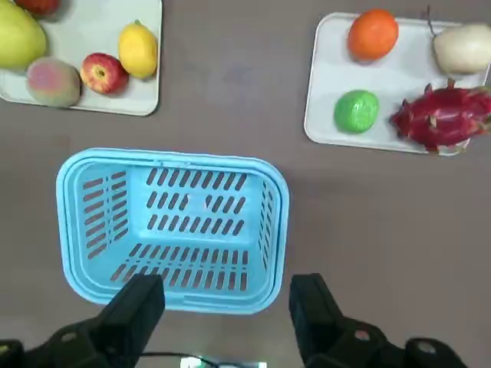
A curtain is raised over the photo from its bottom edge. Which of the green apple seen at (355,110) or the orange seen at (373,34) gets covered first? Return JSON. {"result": "the green apple"}
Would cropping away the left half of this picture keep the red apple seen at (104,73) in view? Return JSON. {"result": "no"}
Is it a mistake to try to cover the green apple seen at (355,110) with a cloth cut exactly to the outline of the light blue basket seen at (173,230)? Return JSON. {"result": "no"}
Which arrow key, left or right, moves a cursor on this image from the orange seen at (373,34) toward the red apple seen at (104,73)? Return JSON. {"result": "left"}
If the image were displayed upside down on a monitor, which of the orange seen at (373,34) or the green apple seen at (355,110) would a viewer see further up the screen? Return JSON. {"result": "the green apple"}
